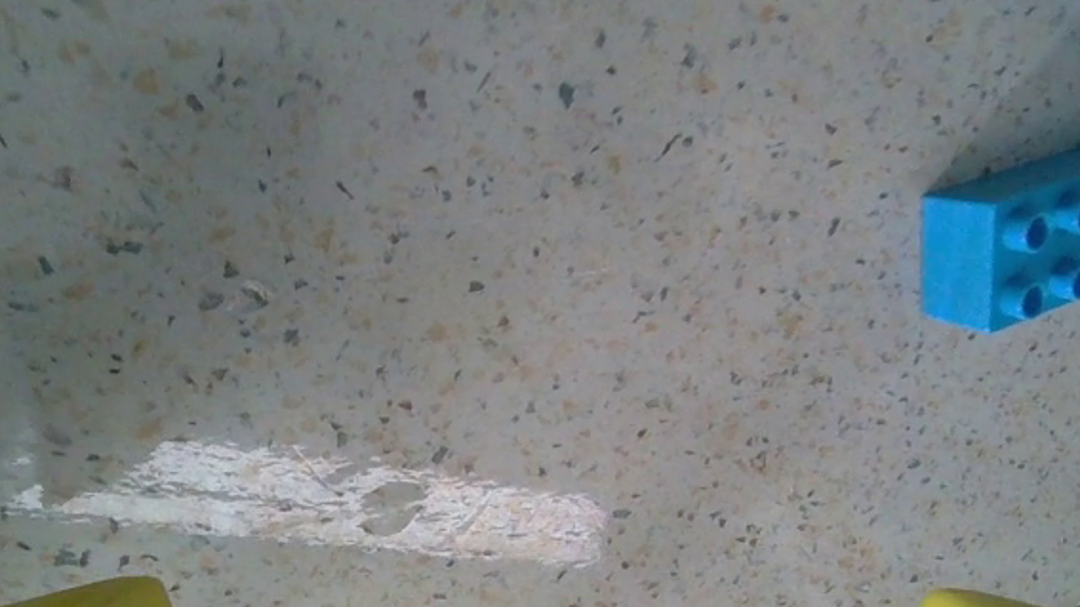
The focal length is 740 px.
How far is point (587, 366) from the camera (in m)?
0.16
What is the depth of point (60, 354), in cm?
12.0
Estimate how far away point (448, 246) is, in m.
0.14
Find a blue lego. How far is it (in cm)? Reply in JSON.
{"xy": [1031, 238], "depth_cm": 16.5}
